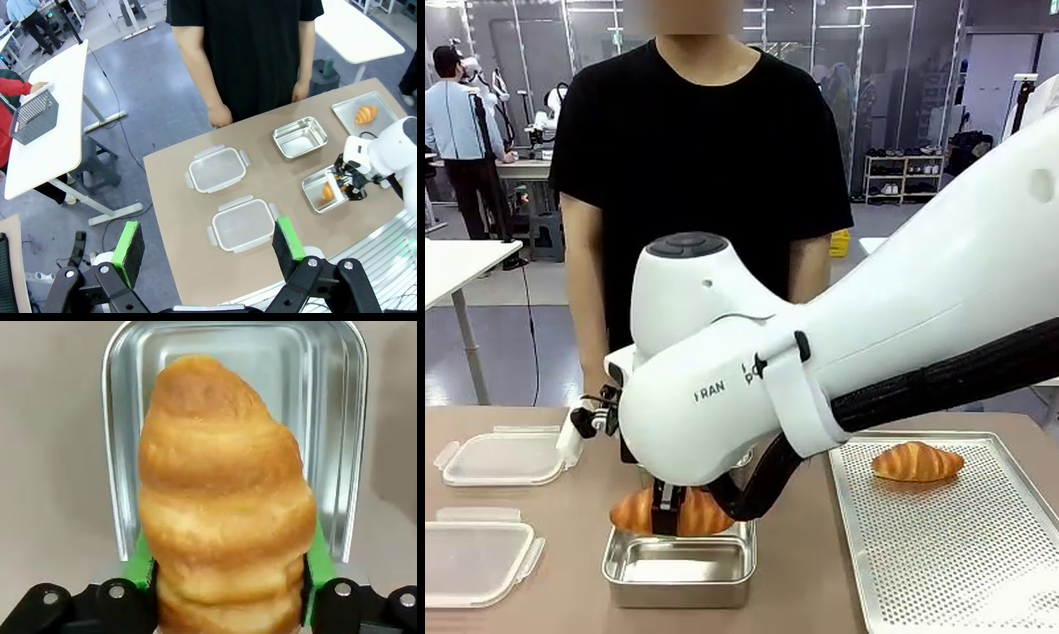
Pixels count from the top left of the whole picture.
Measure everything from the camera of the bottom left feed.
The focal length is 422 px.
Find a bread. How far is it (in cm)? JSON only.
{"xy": [225, 501], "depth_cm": 10.3}
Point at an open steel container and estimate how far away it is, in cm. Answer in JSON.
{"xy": [335, 409], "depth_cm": 23.2}
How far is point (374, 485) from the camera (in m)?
0.287
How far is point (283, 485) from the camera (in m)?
0.108
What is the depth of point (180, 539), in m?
0.100
